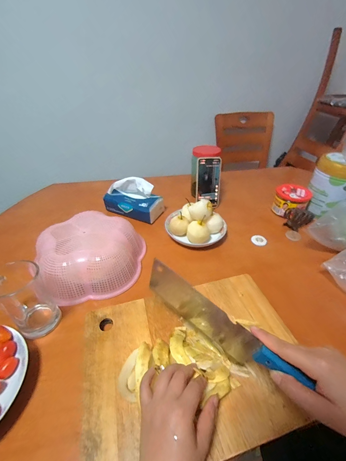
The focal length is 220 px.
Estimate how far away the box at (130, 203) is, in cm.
69.0
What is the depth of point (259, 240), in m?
0.61
